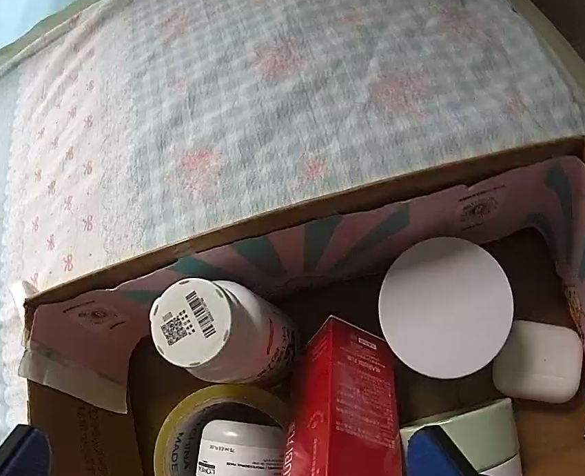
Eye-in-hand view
**The surface at column 215, row 96 vs the surface at column 166, row 302, which is nearer the lens?
1: the surface at column 166, row 302
2: the surface at column 215, row 96**
1

**From this vantage point, how far off is the small white jar at pixel column 235, row 455?
1: 14.8 in
2: 7.7 in
3: 4.0 in**
2

**For this photo, is the yellow tape roll at pixel column 180, row 462 or the surface at column 126, row 198 closer to the camera?
1: the surface at column 126, row 198
2: the yellow tape roll at pixel column 180, row 462**
2

**How far is the yellow tape roll at pixel column 180, row 462 to the small white jar at pixel column 235, row 455?
1: 1.8 in
2: 0.9 in
3: 1.3 in**
1

**I want to know how far the surface at column 510, row 359 is from the camera.
1: 8.1 in
2: 16.2 in
3: 32.4 in
4: 64.9 in**
1

